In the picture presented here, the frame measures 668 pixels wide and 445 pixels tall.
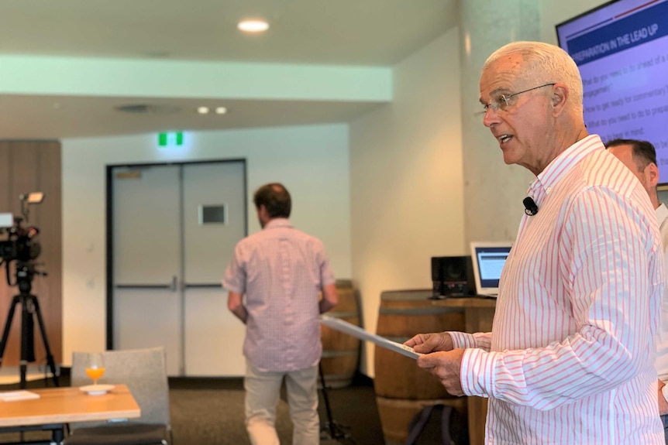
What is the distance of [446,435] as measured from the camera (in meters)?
3.61

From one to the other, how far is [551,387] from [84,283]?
7.20 metres

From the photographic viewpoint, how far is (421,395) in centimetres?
387

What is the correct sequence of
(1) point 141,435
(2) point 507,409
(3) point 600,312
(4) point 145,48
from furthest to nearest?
(4) point 145,48 > (1) point 141,435 > (2) point 507,409 > (3) point 600,312

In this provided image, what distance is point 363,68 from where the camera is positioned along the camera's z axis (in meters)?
5.99

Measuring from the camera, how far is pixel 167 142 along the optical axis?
7.62 meters

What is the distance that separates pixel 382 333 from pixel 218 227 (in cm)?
381

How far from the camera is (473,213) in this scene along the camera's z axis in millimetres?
3699

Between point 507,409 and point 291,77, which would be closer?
point 507,409

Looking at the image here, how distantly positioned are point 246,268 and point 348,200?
11.6ft

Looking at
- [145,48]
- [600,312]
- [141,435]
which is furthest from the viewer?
[145,48]

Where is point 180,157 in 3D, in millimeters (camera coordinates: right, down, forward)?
(-1557, -662, 7578)

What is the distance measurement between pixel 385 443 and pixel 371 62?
2.98m

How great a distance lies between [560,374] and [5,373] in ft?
24.3

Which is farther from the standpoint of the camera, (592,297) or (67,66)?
(67,66)

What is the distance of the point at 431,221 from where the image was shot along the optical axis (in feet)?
17.7

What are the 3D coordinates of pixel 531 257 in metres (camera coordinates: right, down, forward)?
(0.34, 0.06, 1.28)

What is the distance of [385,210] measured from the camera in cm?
622

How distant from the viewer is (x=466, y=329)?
345cm

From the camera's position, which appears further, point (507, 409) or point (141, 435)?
point (141, 435)

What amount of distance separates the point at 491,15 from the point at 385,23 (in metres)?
1.38

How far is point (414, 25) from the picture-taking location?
487cm

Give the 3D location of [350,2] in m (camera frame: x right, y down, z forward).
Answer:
(0.10, -1.28, 4.33)
